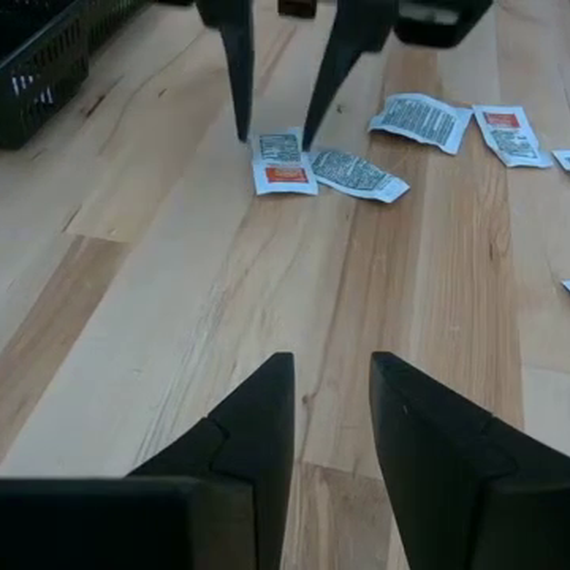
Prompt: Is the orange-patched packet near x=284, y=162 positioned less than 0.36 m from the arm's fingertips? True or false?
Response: True.

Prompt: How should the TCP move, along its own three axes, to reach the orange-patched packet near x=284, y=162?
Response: Left 0.013 m, then up 0.024 m, then forward 0.201 m.

